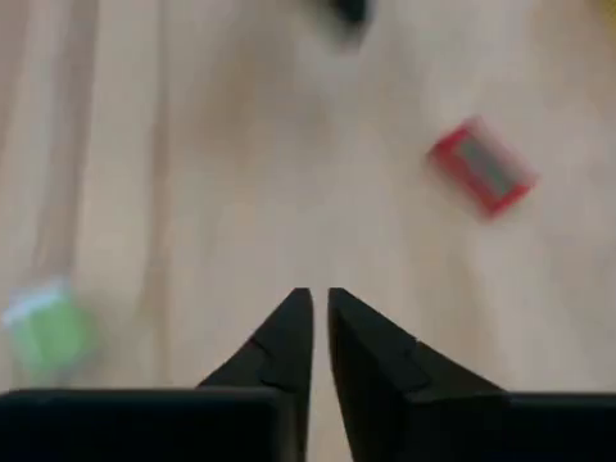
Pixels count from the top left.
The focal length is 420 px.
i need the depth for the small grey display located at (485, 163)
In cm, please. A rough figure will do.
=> 29 centimetres from the camera.
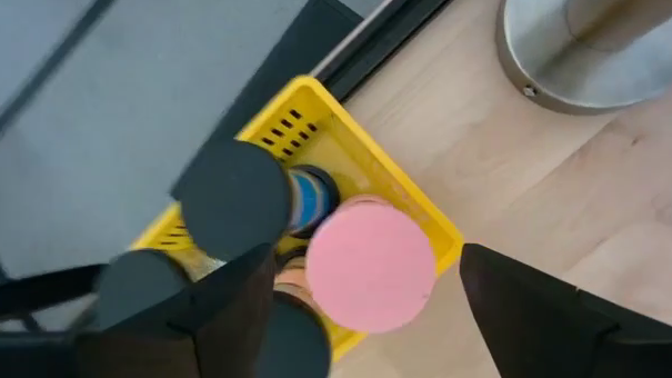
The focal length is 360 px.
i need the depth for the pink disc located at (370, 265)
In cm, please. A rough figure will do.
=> 14 centimetres from the camera.
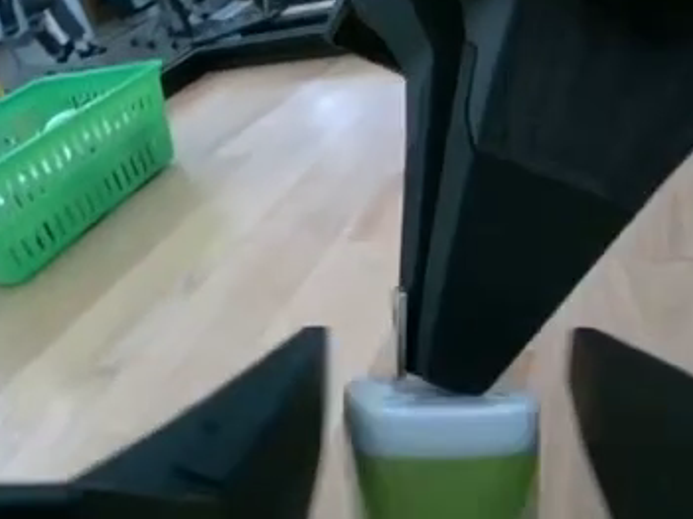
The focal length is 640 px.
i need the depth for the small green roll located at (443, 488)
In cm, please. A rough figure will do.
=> 9 centimetres from the camera.
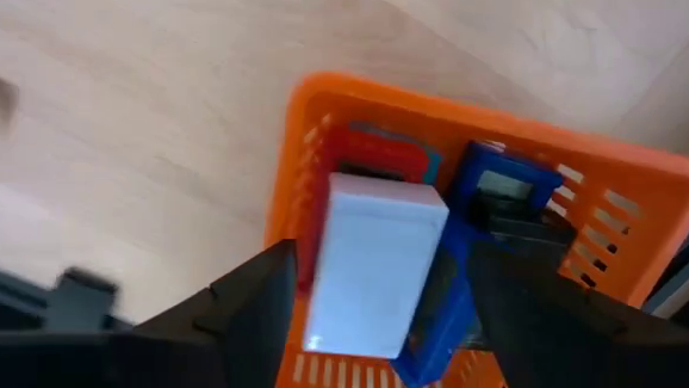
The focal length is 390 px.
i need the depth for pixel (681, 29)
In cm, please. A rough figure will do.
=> 14 centimetres from the camera.
